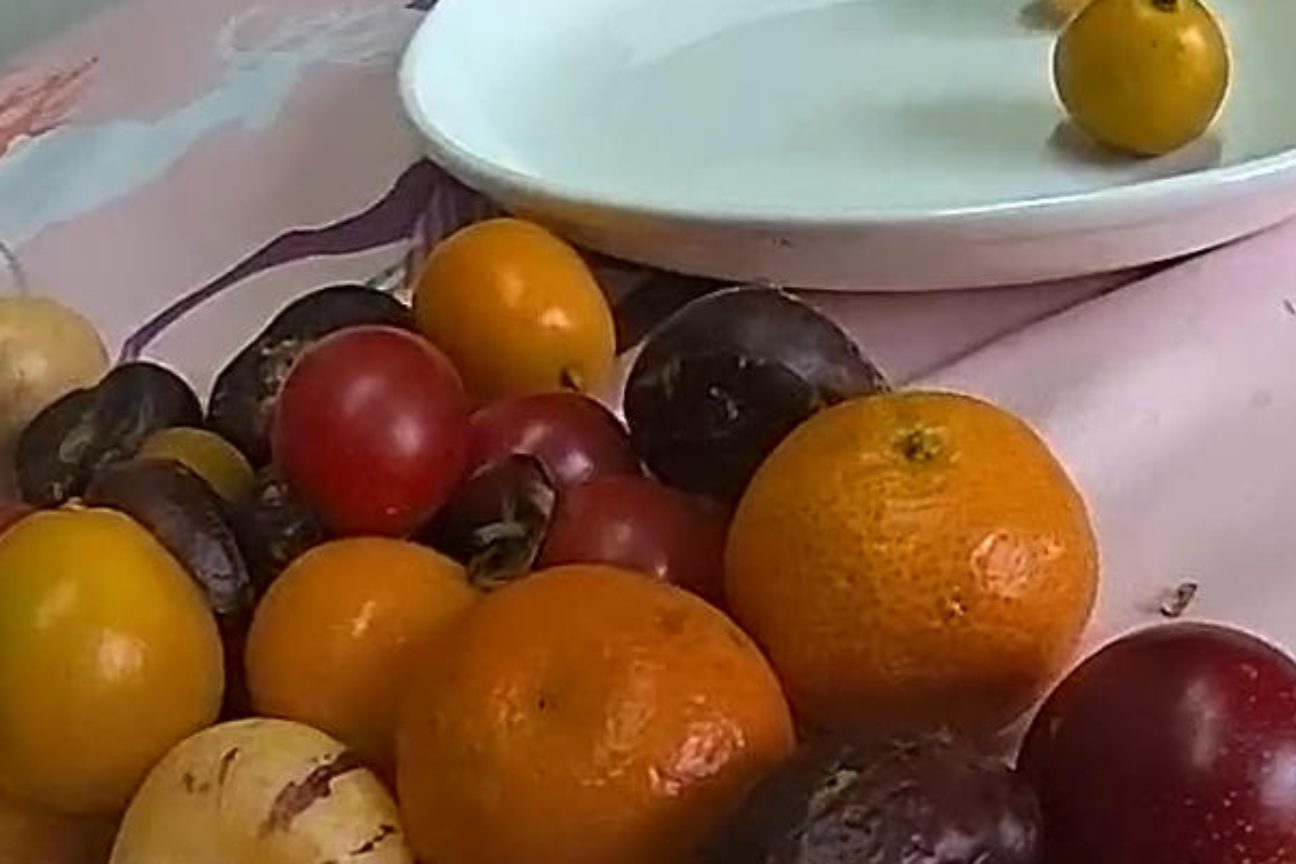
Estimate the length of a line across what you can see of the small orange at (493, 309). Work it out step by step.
Physical size ~ 3.5 cm
Opposite edges: (412, 318), (606, 297)
Size in the image = sqrt((606 - 412)**2 + (318 - 297)**2) = 195 px
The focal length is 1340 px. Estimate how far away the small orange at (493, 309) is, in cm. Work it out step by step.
Distance from the camera = focal length * physical size / size in the image = 1340 * 3.5 / 195 = 24.1 cm
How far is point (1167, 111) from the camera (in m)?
0.245
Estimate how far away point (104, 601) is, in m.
0.149
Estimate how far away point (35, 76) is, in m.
0.464
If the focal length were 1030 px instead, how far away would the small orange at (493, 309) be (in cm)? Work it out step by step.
Distance from the camera = focal length * physical size / size in the image = 1030 * 3.5 / 195 = 18.5 cm
